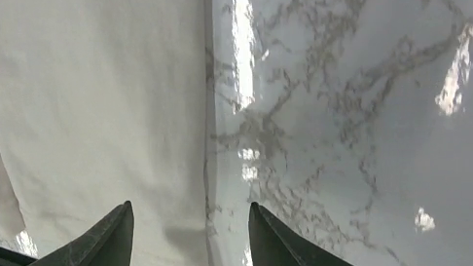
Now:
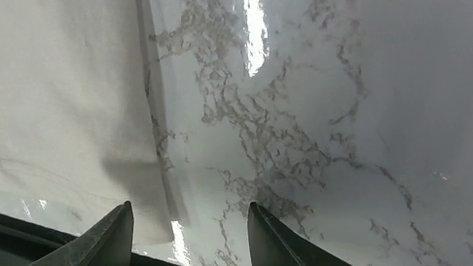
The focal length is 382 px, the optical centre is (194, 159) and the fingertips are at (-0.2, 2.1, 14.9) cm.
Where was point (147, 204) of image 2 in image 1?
[192, 263]
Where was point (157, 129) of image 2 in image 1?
[207, 203]
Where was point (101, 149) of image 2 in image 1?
[164, 219]
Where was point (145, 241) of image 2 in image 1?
out of view
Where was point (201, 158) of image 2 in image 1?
[242, 229]
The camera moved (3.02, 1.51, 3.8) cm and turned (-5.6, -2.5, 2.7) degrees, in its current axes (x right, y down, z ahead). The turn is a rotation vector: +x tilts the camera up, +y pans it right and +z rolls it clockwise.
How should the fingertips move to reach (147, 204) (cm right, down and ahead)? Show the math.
Same point in image 1: (192, 263)
Lens distortion: small
Corrected for the turn = (192, 263) rotated by (5.6, 2.5, -2.7) degrees = (212, 223)
Disparity in x = 212 - 147 = 65 px
Pixels from centre = 212 - 194 = 18 px
Depth = (focal length * move right - pixels from centre * move ahead) / disparity = (382 * 3.02 - 18 * 3.8) / 65 = (1153.64 - 68.4) / 65 = 1085.24 / 65 = 16.7 cm
Right of the camera = (x - centre x) * depth / focal length = (147 - 194) * 16.7 / 382 = -2.1 cm
Down from the camera = (y - centre y) * depth / focal length = (204 - 159) * 16.7 / 382 = 2.0 cm
Offset = (right, down, depth) - fingertips = (-2.1, 2.0, 16.7) - (-0.2, 2.1, 14.9) = (-1.9, -0.1, 1.8) cm
Is that point where the fingertips would close? maybe
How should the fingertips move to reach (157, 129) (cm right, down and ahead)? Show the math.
Same point in image 1: (207, 203)
Lens distortion: small
Corrected for the turn = (207, 203) rotated by (5.6, 2.5, -2.7) degrees = (225, 164)
Disparity in x = 225 - 157 = 68 px
Pixels from centre = 225 - 194 = 31 px
Depth = (focal length * move right - pixels from centre * move ahead) / disparity = (382 * 3.02 - 31 * 3.8) / 68 = (1153.64 - 117.8) / 68 = 1035.84 / 68 = 15.2 cm
Right of the camera = (x - centre x) * depth / focal length = (157 - 194) * 15.2 / 382 = -1.5 cm
Down from the camera = (y - centre y) * depth / focal length = (129 - 159) * 15.2 / 382 = -1.2 cm
Offset = (right, down, depth) - fingertips = (-1.5, -1.2, 15.2) - (-0.2, 2.1, 14.9) = (-1.3, -3.3, 0.3) cm
Is that point where the fingertips would close? no
